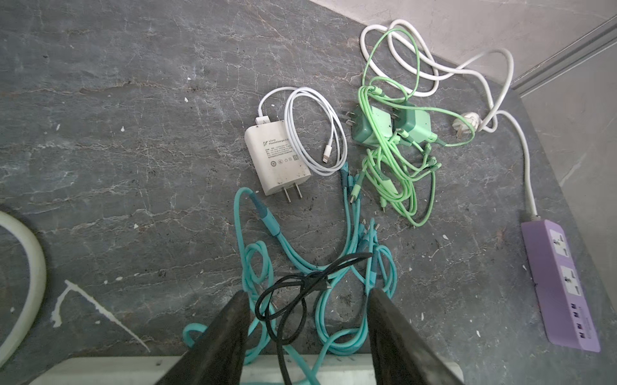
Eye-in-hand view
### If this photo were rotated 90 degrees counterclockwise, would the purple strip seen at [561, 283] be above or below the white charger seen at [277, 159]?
Above

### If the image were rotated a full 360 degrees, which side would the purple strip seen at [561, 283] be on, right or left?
Right

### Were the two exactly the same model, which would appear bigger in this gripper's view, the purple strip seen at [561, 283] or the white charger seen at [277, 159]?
The white charger

